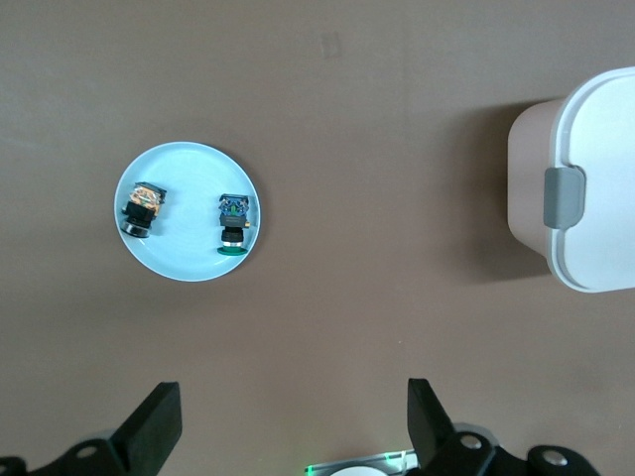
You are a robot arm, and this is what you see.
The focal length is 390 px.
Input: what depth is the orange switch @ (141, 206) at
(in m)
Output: 0.479 m.
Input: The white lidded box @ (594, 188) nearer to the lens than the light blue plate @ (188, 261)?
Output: Yes.
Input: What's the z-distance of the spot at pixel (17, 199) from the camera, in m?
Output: 0.492 m.
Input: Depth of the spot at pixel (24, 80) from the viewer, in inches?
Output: 18.0 in.
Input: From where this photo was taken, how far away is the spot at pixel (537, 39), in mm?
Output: 497 mm.
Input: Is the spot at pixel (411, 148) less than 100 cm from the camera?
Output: Yes.
